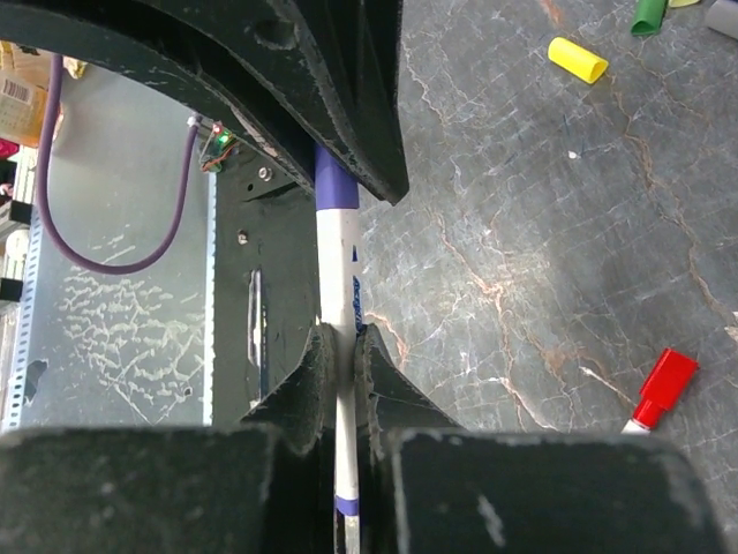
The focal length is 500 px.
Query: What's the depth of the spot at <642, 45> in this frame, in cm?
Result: Close to 25.2 centimetres.
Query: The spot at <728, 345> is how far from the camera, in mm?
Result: Depth: 210 millimetres.
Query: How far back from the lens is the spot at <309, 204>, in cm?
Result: Close to 36.2 centimetres.
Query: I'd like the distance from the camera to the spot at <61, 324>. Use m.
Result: Looks like 0.548 metres.
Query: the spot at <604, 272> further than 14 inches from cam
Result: No.
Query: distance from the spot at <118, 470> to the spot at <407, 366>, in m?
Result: Around 0.267 metres, point to point.
